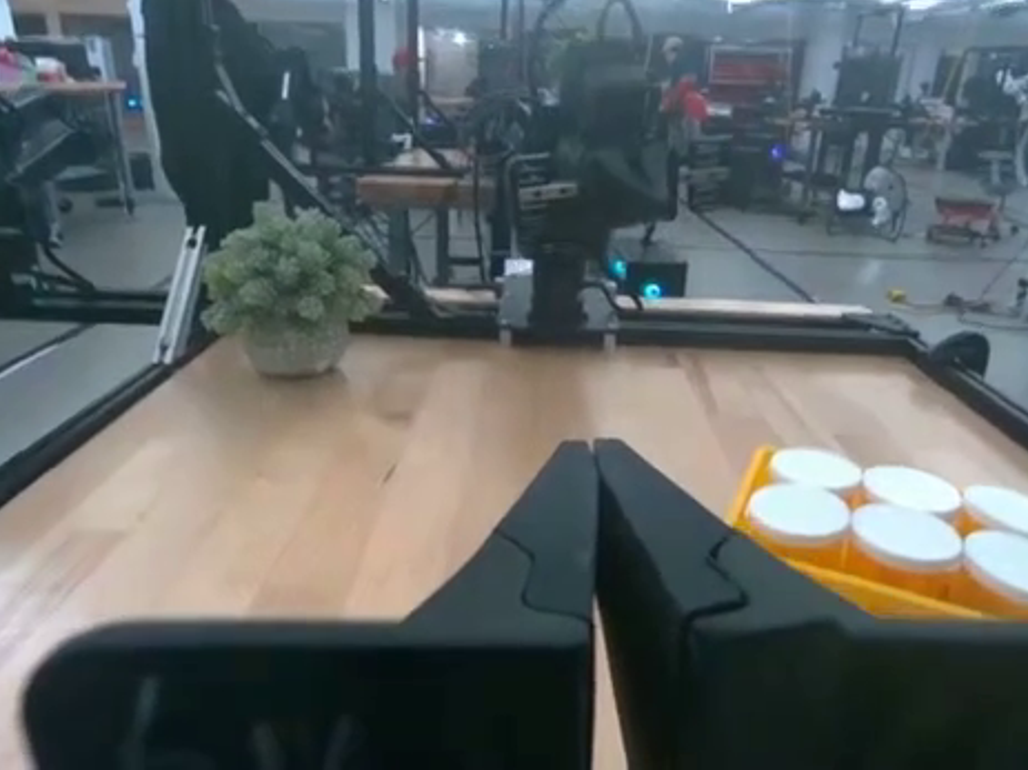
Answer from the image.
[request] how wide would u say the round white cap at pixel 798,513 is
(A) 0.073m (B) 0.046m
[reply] (B)
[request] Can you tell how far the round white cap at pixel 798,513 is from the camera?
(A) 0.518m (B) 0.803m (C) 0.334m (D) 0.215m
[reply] (C)
